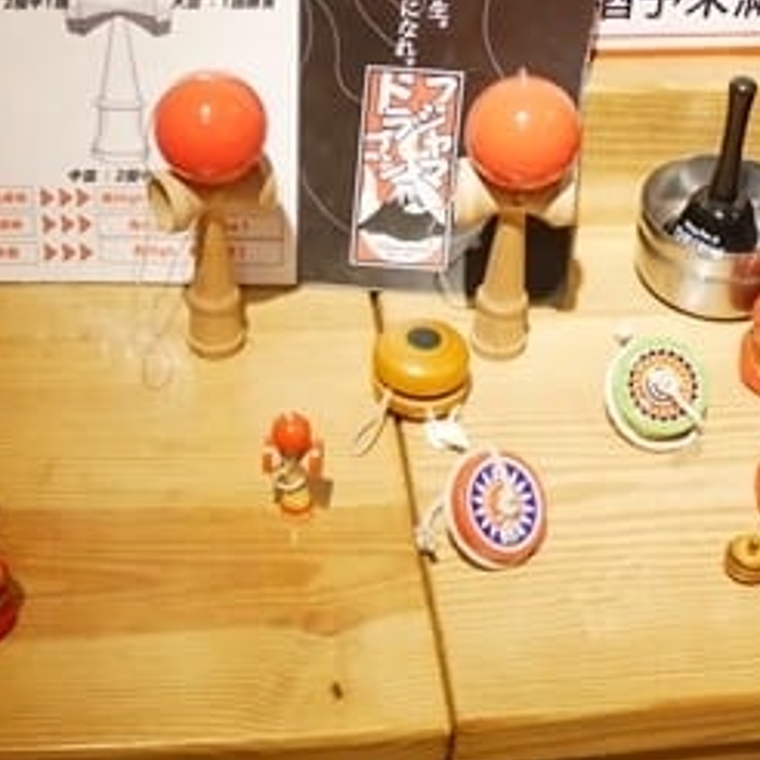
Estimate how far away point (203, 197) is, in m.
0.779
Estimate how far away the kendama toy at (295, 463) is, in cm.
74.3
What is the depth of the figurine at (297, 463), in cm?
74.3
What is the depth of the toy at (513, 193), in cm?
81.2
